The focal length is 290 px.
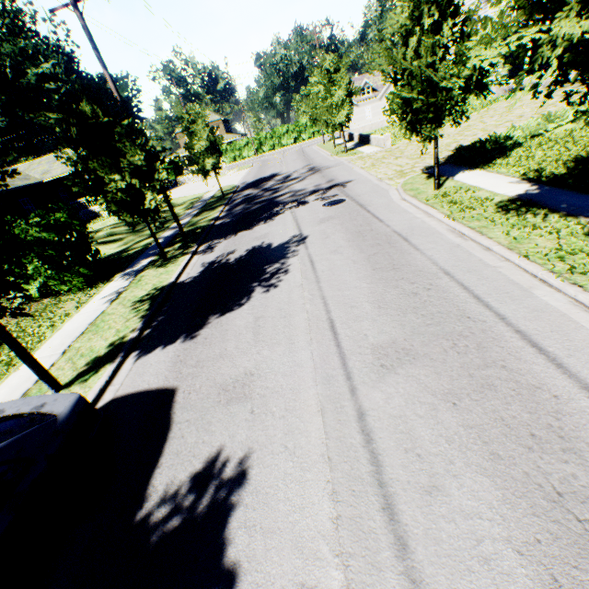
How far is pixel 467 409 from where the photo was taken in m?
3.72

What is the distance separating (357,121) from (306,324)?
66.6 meters

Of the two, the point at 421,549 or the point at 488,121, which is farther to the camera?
the point at 488,121

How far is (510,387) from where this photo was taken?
382 cm

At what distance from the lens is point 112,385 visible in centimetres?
617

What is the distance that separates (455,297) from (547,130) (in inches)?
490

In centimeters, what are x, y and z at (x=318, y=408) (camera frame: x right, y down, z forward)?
(36, 167, 432)

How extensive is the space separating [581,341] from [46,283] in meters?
16.2

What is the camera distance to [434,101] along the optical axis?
9.48m

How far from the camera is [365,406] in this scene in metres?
4.14

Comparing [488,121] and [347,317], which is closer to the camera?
[347,317]

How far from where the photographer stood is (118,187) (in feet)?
36.1

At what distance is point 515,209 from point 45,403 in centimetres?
1085

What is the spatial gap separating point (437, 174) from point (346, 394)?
961 centimetres

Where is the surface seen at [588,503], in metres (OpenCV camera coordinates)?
(2.68, 1.91, 2.69)

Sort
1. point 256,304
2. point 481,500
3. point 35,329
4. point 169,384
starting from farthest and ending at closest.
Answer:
1. point 35,329
2. point 256,304
3. point 169,384
4. point 481,500

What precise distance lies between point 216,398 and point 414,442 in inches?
124

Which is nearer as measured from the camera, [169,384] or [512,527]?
[512,527]

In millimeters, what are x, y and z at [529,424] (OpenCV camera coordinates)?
(2701, 1496, 3383)

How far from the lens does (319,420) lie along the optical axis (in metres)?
4.14

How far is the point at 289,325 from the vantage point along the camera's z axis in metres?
6.28

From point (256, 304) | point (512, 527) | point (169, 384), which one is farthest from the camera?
point (256, 304)

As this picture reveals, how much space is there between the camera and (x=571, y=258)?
554cm
